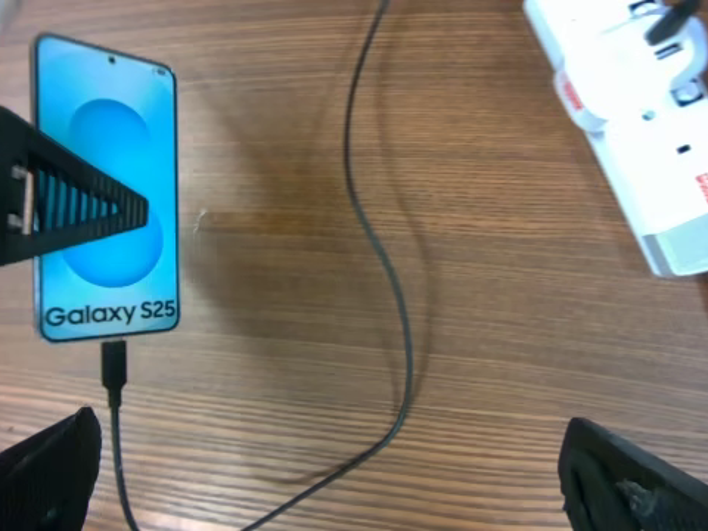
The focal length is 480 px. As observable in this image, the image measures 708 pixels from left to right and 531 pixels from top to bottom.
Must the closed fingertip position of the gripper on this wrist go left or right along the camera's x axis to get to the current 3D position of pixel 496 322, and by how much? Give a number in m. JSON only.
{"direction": "right", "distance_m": 0.100}

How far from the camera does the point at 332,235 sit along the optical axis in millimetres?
340

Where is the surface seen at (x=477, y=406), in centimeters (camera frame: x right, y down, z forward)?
(8.3, 9.5, 32.8)

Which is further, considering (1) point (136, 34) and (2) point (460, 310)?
(1) point (136, 34)

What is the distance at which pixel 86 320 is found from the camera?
0.23 metres

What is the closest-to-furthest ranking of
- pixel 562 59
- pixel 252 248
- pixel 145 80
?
pixel 145 80, pixel 562 59, pixel 252 248

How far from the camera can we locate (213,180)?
1.153ft

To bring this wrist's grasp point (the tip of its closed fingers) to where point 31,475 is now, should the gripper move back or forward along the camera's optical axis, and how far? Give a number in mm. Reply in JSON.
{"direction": "back", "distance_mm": 23}

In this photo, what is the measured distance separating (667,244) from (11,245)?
1.114 ft

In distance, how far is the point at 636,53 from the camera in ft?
0.86

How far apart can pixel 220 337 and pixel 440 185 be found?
0.19 m

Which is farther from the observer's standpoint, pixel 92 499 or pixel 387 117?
pixel 92 499

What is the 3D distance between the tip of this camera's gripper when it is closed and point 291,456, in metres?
0.27

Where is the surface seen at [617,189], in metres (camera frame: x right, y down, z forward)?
(0.167, -0.048, 0.311)

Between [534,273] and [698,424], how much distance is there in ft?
0.45

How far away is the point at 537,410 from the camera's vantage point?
1.061 feet

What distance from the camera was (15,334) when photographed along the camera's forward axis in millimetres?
370

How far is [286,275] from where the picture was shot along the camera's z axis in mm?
344

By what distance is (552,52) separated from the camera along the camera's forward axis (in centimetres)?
31.5

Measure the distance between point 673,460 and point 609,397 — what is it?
0.178 feet

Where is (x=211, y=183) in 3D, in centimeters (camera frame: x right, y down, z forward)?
(-10.6, -6.1, 35.1)

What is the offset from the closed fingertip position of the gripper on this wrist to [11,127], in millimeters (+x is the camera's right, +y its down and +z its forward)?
(-129, -89, 84)

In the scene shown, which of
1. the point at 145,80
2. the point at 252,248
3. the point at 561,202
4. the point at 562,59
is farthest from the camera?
the point at 252,248

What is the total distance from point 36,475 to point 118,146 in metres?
0.20

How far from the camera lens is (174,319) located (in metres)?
0.26

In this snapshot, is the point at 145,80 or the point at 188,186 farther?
the point at 188,186

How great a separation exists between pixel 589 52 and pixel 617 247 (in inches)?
4.86
